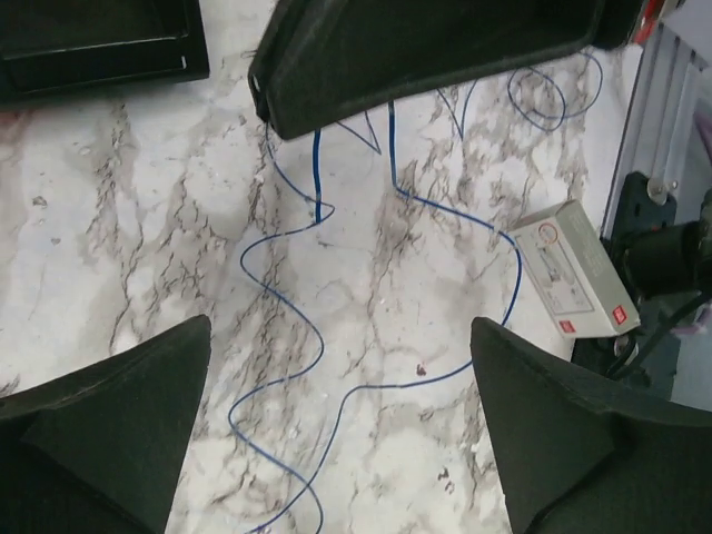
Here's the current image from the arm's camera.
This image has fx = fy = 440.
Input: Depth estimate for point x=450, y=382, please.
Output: about 0.343 metres
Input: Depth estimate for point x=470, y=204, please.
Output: about 0.377 metres
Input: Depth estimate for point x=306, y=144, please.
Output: about 0.329 metres
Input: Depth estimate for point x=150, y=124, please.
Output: about 0.289 metres
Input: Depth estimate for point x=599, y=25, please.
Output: about 0.103 metres
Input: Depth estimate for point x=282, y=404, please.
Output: about 0.293 metres
